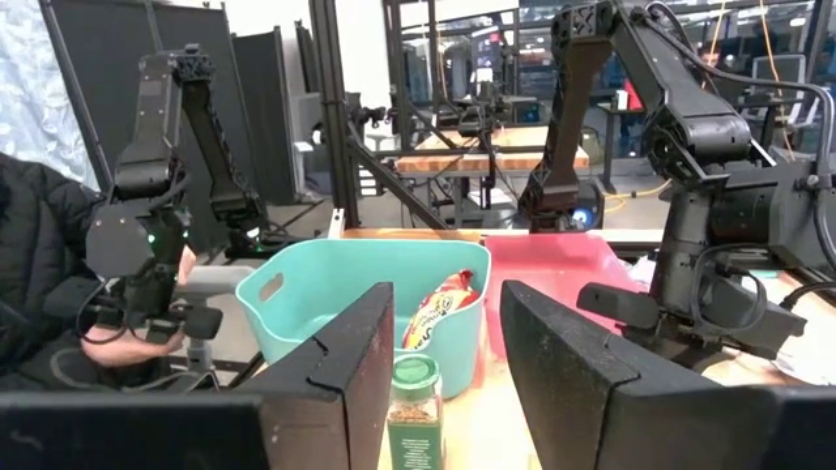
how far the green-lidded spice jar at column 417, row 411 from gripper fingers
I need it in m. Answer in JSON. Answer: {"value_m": 0.245}
